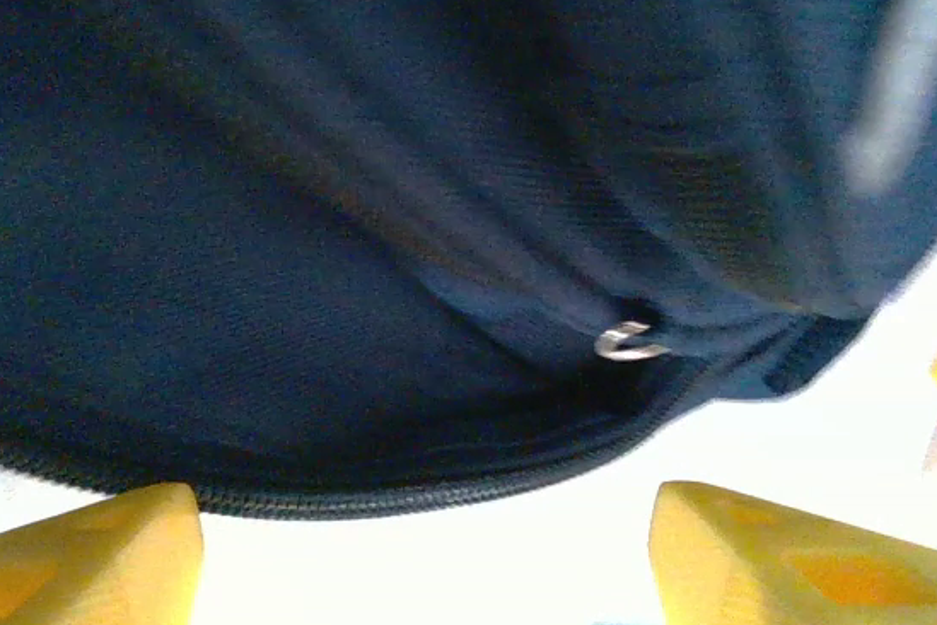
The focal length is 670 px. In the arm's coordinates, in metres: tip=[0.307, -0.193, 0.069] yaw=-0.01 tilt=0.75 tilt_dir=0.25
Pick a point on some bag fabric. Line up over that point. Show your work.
Bag fabric: pixel (183, 267)
Going straight down, the gripper lands at: (290, 425)
Error right in the picture ≈ -0.014 m
Error up in the picture ≈ 0.031 m
Picture right, in the arm's axes = (cos(yaw), sin(yaw)) = (cos(-0.01), sin(-0.01)) = (1.000, -0.010)
Picture up, in the arm's axes = (-sin(yaw), cos(yaw)) = (0.010, 1.000)
Move = error right * picture right + error up * picture up = -0.014 * (1.000, -0.010) + 0.031 * (0.010, 1.000) = (-0.014, 0.031) m
Target = tip + move = (0.307, -0.193) + (-0.014, 0.031) = (0.293, -0.162) m
Distance to move = sqrt((-0.014)^2 + 0.031^2) = 0.034 m
Lined up to begin with (within 0.02 m)? 0.034 >= 0.02, so no
